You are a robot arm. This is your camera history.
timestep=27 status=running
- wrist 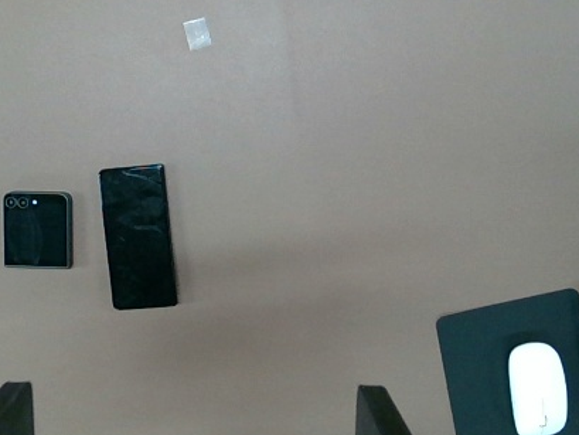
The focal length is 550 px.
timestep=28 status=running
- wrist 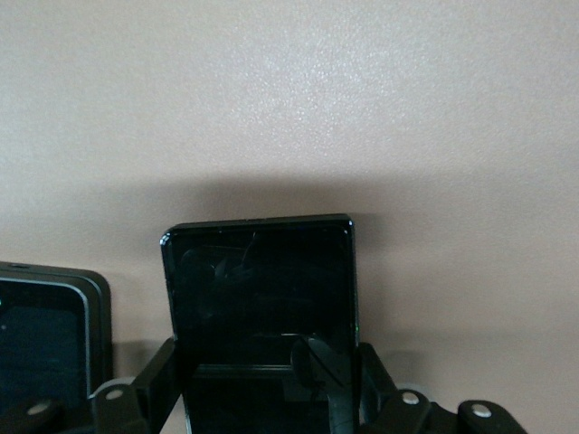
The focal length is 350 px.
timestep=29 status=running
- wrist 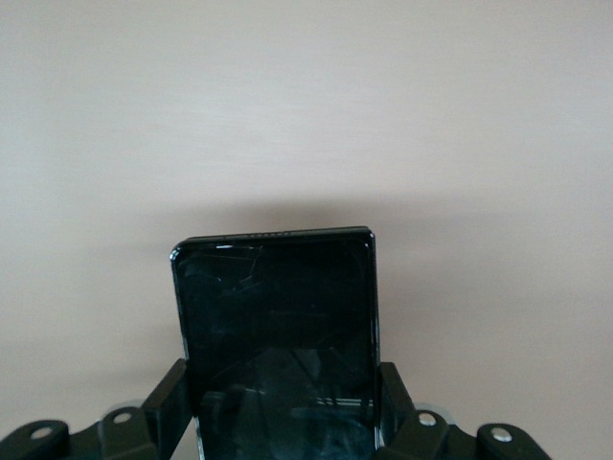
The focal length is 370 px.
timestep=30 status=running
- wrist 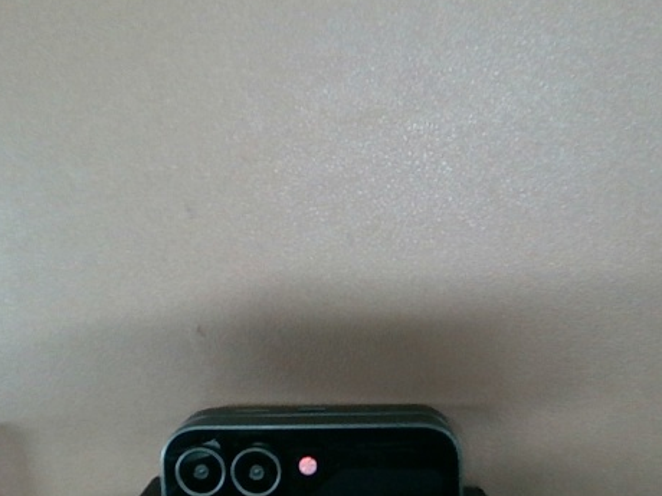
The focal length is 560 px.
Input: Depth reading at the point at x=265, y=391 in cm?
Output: about 14.5 cm
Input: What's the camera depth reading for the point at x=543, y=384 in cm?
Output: about 13.6 cm
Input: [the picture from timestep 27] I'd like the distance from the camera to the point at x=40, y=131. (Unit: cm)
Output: about 56.3 cm
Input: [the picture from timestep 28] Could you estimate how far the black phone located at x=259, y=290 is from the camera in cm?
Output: about 12.9 cm
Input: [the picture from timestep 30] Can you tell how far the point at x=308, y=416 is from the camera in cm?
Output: about 13.4 cm
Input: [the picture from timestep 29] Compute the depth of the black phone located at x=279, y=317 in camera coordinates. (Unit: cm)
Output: about 13.1 cm
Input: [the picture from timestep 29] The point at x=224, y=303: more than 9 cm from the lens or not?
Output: yes
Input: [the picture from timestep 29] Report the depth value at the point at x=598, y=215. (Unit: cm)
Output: about 22.4 cm
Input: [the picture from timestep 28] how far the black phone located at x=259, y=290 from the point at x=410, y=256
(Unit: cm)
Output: about 6.0 cm
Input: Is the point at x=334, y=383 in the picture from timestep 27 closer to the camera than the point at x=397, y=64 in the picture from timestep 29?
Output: no
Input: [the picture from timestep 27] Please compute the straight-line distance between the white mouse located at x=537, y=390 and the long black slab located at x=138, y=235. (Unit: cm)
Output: about 47.8 cm
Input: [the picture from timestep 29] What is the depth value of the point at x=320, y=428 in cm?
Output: about 13.6 cm
